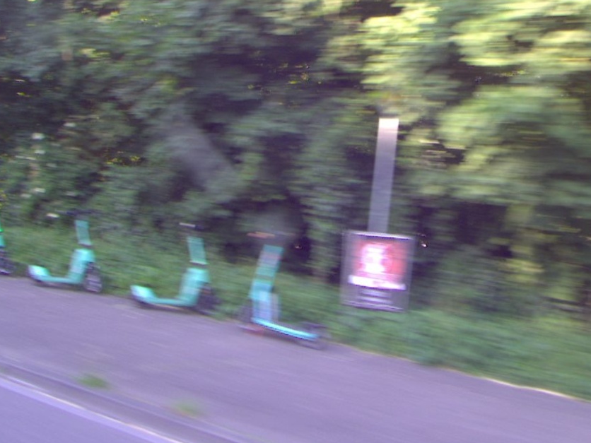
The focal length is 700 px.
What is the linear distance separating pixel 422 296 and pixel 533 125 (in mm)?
3390

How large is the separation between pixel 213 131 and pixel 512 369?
24.0ft

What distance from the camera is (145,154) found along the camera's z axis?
1405 cm

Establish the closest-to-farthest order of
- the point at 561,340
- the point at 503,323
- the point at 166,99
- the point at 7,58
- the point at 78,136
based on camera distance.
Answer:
1. the point at 561,340
2. the point at 503,323
3. the point at 166,99
4. the point at 7,58
5. the point at 78,136

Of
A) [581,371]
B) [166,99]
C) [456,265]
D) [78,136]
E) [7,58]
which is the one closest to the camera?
[581,371]

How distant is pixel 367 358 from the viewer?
7.52 m

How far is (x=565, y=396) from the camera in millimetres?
6592

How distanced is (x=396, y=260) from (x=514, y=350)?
1.84m

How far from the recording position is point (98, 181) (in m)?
14.7

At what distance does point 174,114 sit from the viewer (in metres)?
10.9

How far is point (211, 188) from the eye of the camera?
36.0ft

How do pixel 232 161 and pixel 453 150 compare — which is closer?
pixel 453 150

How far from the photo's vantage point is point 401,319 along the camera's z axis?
8.10 meters

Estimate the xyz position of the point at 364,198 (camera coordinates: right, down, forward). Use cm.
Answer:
(99, -30, 983)

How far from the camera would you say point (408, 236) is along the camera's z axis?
9285 mm

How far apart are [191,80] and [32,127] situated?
6101 millimetres

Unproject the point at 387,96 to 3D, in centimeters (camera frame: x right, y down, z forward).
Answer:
(112, -146, 847)

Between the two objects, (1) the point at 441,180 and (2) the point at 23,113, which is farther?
(2) the point at 23,113

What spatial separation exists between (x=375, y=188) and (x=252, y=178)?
200cm

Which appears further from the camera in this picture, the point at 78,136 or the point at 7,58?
the point at 78,136

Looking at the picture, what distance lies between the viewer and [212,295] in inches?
365

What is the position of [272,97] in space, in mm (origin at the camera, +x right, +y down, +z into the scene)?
(-318, -1750, 10358)

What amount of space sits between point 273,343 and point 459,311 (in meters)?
2.40
